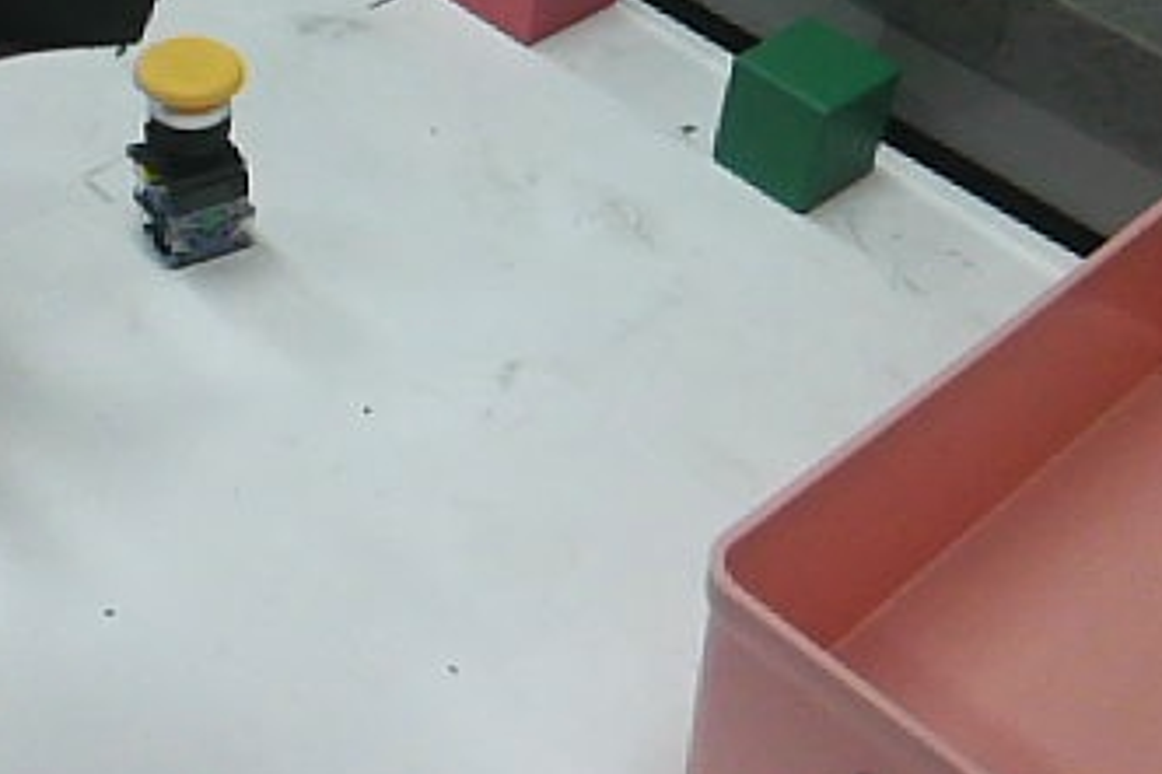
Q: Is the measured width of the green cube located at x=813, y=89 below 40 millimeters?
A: No.
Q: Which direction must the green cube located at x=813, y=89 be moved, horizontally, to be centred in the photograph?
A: left
